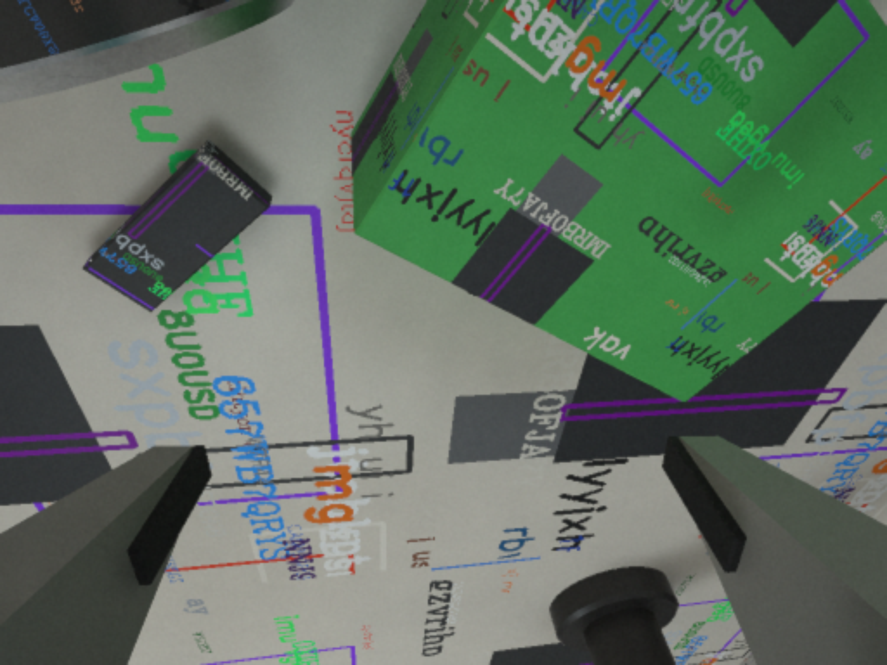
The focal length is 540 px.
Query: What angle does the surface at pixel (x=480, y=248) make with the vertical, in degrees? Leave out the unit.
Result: 90
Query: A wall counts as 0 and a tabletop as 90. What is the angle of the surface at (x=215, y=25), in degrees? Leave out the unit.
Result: 32
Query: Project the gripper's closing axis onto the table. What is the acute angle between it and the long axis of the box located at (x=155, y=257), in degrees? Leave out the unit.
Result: 37
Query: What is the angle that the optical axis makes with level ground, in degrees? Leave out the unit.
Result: 50
